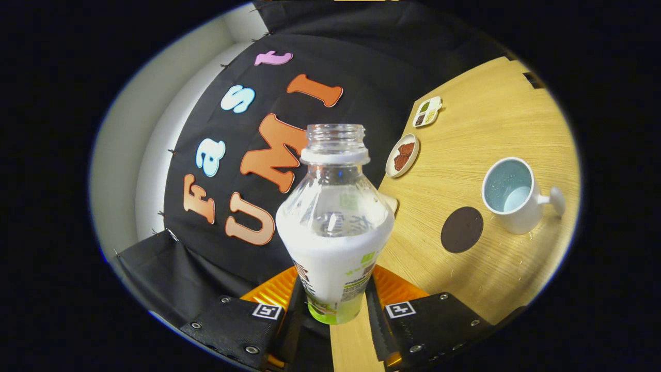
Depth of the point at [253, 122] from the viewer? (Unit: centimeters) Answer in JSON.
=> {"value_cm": 70.4}
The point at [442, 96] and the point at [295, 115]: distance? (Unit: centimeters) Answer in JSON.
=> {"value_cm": 69.1}
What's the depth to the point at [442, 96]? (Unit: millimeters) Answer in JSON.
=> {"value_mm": 503}
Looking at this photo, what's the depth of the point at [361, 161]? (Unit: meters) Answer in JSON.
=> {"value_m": 0.076}
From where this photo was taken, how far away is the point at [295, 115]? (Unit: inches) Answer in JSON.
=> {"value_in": 27.8}
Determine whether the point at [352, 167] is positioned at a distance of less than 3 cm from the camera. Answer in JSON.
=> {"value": false}
